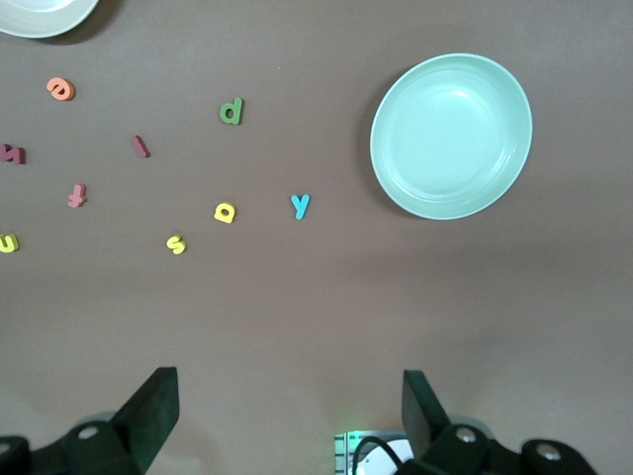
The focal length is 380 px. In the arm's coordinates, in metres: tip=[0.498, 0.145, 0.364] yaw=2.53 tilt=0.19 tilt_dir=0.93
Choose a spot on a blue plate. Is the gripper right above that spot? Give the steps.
Blue plate: at (451, 131)
Going straight down, the gripper lands at: (309, 200)
Offset right in the image ≈ 0.182 m
Offset up in the image ≈ 0.087 m
Image right, in the arm's axes = (cos(yaw), sin(yaw)) = (cos(2.53), sin(2.53)) = (-0.819, 0.574)
Image up, in the arm's axes = (-sin(yaw), cos(yaw)) = (-0.574, -0.819)
Move = offset right × image right + offset up × image up = 0.182 × (-0.819, 0.574) + 0.087 × (-0.574, -0.819) = (-0.199, 0.033) m
Goal = tip + move = (0.498, 0.145) + (-0.199, 0.033) = (0.299, 0.178) m
Length of the move = √((-0.199)² + 0.033²) = 0.202 m
Lined up (within 0.02 m)? 0.202 ≥ 0.02, so no
